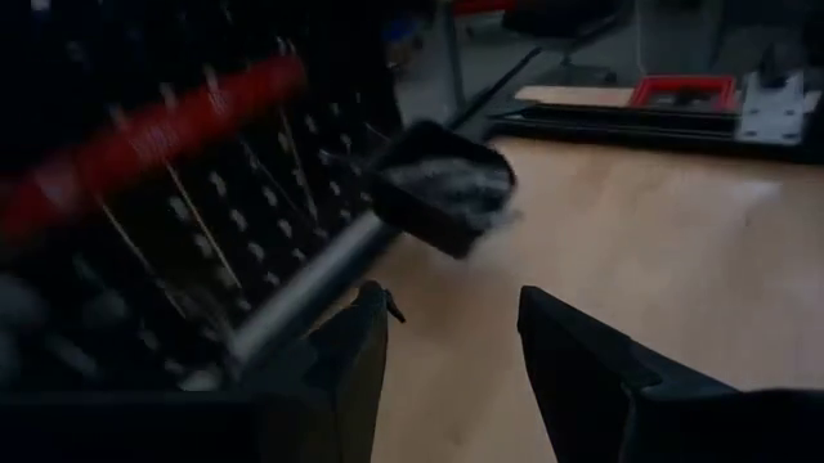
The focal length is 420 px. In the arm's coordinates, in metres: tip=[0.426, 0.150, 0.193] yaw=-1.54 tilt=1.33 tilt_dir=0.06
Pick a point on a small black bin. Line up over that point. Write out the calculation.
Small black bin: at (443, 199)
Going straight down, the gripper lands: below the picture
Error right in the picture: about 0.000 m
Error up in the picture: about 0.218 m
Picture right, in the arm's axes = (cos(yaw), sin(yaw)) = (cos(-1.54), sin(-1.54)) = (0.031, -1.000)
Picture up, in the arm's axes = (-sin(yaw), cos(yaw)) = (1.000, 0.031)
Move = error right * picture right + error up * picture up = 0.000 * (0.031, -1.000) + 0.218 * (1.000, 0.031) = (0.218, 0.007) m
Target = tip + move = (0.426, 0.150) + (0.218, 0.007) = (0.644, 0.157) m
Length of the move = sqrt(0.218^2 + 0.007^2) = 0.218 m
Lined up already (within 0.02 m)? 0.218 >= 0.02, so no
